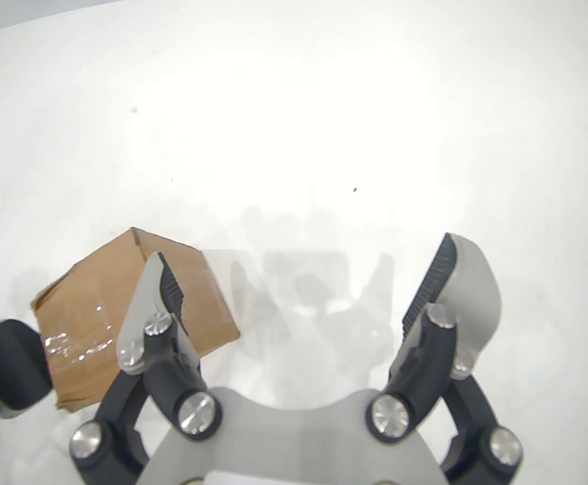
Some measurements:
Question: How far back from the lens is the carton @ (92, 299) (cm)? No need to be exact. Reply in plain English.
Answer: Close to 13 cm.

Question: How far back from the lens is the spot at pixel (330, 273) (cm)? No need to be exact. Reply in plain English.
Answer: Close to 21 cm.

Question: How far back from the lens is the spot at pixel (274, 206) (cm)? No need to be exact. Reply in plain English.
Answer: Close to 23 cm.

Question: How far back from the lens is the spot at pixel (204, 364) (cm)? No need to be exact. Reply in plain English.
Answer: Close to 21 cm.

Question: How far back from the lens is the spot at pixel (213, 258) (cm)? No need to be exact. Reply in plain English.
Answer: Close to 22 cm.

